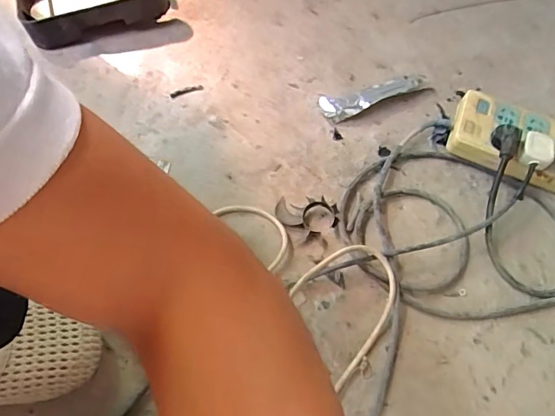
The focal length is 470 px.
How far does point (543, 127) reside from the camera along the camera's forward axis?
632 mm

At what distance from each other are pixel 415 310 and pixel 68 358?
1.219 ft

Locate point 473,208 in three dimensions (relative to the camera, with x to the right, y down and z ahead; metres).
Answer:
(0.256, 0.001, 0.615)

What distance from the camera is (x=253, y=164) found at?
642mm

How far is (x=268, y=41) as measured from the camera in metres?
0.74

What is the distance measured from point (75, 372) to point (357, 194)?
1.250ft

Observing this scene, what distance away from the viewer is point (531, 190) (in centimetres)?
61.8

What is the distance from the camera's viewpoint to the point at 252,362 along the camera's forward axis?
0.18m

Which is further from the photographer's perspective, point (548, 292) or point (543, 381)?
point (548, 292)

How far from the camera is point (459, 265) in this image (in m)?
0.57

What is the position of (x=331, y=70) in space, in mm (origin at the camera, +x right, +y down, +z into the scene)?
(83, -211, 721)

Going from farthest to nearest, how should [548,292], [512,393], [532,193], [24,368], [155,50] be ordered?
1. [155,50]
2. [532,193]
3. [548,292]
4. [512,393]
5. [24,368]

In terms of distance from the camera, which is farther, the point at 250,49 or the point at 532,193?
the point at 250,49

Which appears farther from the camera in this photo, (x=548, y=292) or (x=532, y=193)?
(x=532, y=193)

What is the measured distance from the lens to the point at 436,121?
66.1cm

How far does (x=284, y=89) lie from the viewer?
0.69 metres

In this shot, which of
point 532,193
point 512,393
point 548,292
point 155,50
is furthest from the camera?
point 155,50

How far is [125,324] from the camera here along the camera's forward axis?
17.2cm

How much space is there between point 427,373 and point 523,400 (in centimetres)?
10.1

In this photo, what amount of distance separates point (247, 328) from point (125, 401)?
1.168ft

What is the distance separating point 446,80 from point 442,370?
42.5 centimetres

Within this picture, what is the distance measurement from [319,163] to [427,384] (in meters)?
0.30

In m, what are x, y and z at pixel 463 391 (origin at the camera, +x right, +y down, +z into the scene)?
(0.198, 0.194, 0.499)
